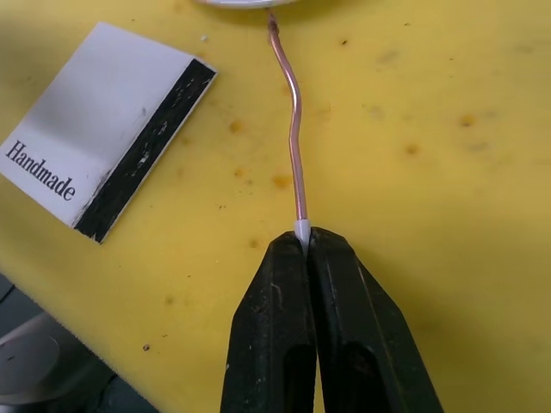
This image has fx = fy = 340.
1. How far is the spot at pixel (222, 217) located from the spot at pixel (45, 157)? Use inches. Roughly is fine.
The distance is about 3 in.
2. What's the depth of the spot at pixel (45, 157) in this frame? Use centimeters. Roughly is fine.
Roughly 14 cm.
